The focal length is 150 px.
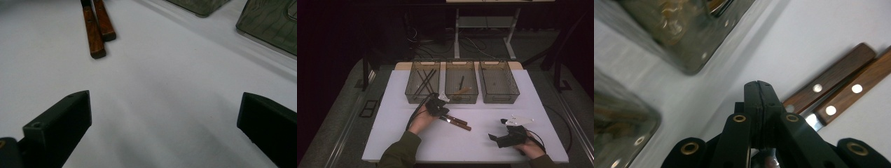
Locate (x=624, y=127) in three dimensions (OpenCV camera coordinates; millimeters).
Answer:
(-63, 23, 81)

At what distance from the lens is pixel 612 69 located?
0.419 feet

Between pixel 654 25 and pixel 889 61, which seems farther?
pixel 889 61

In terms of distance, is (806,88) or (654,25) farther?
(806,88)

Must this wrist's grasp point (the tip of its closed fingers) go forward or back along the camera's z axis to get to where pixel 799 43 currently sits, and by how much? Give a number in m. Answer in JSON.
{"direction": "forward", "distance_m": 0.022}

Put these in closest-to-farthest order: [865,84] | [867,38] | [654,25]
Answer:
[654,25], [865,84], [867,38]

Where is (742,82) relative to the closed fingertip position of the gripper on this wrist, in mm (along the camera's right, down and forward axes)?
(-10, -9, 10)

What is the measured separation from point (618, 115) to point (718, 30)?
0.272 feet

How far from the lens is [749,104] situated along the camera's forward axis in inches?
3.05

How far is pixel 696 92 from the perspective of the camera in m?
0.121

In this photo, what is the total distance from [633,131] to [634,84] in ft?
0.166

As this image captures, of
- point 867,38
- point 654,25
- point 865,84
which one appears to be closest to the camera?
point 654,25

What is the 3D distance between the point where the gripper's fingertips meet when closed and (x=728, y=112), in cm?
2.5

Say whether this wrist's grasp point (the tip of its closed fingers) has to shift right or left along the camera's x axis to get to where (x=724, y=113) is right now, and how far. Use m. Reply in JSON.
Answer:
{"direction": "left", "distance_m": 0.023}

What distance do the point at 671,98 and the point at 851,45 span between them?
16.1 cm

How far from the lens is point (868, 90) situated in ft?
0.357

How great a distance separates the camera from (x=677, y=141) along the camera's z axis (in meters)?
0.110

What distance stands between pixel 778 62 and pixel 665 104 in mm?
98

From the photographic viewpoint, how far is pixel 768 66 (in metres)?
0.128

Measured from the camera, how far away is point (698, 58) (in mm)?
112

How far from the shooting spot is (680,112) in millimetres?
116

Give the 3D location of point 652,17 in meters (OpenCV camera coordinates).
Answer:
(-0.039, -0.029, 0.065)

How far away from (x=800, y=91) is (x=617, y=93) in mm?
139

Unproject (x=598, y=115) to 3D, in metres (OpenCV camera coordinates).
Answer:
(-0.061, 0.014, 0.064)

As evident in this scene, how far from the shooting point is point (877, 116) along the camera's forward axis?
0.378ft
